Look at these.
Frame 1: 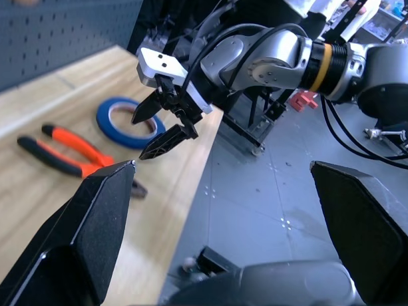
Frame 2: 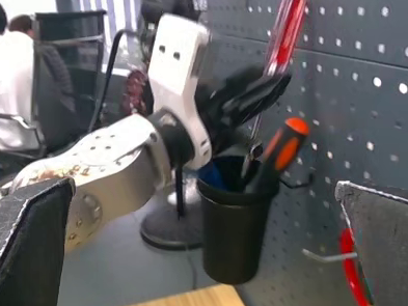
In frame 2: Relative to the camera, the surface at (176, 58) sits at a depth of 0.29 meters.
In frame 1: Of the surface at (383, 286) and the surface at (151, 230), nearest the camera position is the surface at (383, 286).
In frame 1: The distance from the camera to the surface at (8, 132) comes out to 0.29 meters.
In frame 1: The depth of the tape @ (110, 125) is 0.37 meters.
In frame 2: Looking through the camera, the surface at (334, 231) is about 0.37 meters away.
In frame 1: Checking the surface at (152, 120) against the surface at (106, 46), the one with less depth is the surface at (152, 120).
